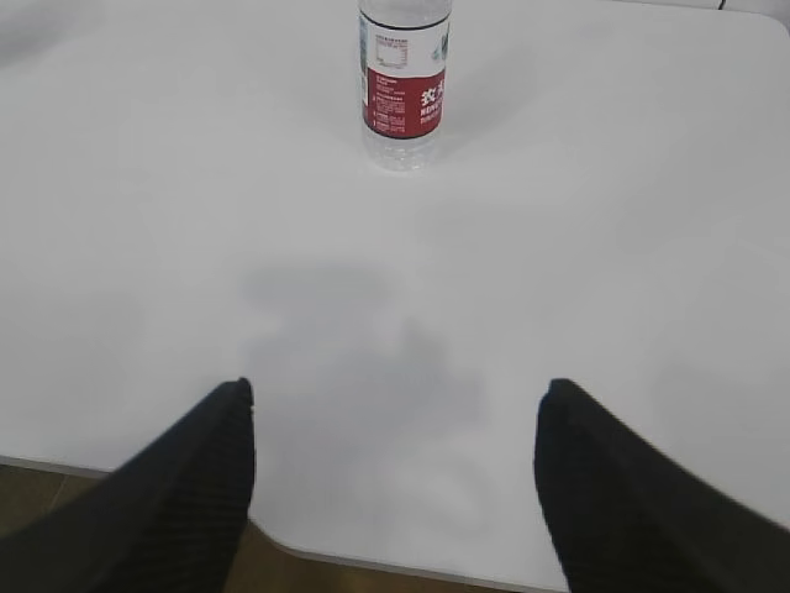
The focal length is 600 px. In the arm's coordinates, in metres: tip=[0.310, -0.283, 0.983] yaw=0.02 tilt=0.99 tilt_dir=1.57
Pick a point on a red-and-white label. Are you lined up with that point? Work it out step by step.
Red-and-white label: pixel (404, 61)
Where the gripper would land if lowered vertically: (375, 560)
Offset right in the picture ≈ 0.019 m
Offset up in the picture ≈ 0.299 m
Picture right, in the arm's axes = (cos(yaw), sin(yaw)) = (cos(0.02), sin(0.02)) = (1.000, 0.020)
Picture up, in the arm's axes = (-sin(yaw), cos(yaw)) = (-0.020, 1.000)
Move = offset right × picture right + offset up × picture up = 0.019 × (1.000, 0.020) + 0.299 × (-0.020, 1.000) = (0.013, 0.299) m
New position = tip + move = (0.310, -0.283) + (0.013, 0.299) = (0.323, 0.016) m
Length of the move = √(0.013² + 0.299²) = 0.299 m
Lined up (within 0.02 m)? 0.299 ≥ 0.02, so no
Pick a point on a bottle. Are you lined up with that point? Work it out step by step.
Bottle: pixel (404, 33)
Where the gripper would land if lowered vertically: (375, 560)
Offset right in the picture ≈ 0.018 m
Offset up in the picture ≈ 0.301 m
Picture right, in the arm's axes = (cos(yaw), sin(yaw)) = (cos(0.02), sin(0.02)) = (1.000, 0.020)
Picture up, in the arm's axes = (-sin(yaw), cos(yaw)) = (-0.020, 1.000)
Move = offset right × picture right + offset up × picture up = 0.018 × (1.000, 0.020) + 0.301 × (-0.020, 1.000) = (0.012, 0.301) m
New position = tip + move = (0.310, -0.283) + (0.012, 0.301) = (0.322, 0.018) m
Length of the move = √(0.012² + 0.301²) = 0.301 m
Lined up (within 0.02 m)? 0.301 ≥ 0.02, so no
